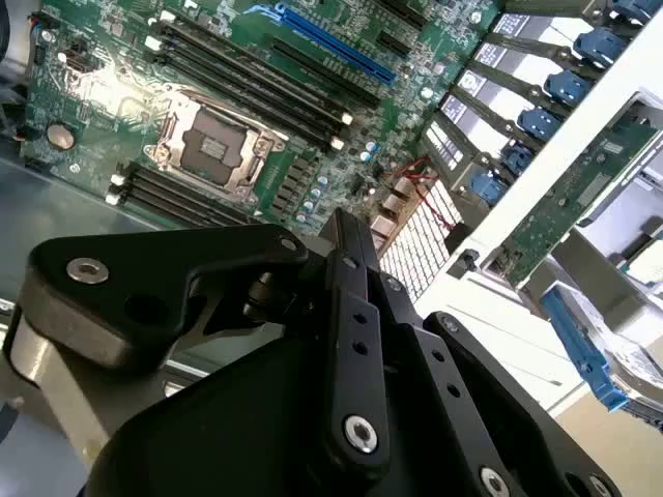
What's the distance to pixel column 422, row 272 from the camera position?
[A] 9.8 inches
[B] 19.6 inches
A
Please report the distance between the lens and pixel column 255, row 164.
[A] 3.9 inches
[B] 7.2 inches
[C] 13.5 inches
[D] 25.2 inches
C
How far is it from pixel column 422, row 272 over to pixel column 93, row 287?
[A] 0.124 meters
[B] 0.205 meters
B
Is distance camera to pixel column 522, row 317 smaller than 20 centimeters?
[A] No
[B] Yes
A
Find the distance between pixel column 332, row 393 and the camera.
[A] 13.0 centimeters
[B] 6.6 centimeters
B
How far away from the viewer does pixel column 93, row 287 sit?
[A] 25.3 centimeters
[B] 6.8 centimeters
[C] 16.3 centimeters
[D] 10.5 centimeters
B
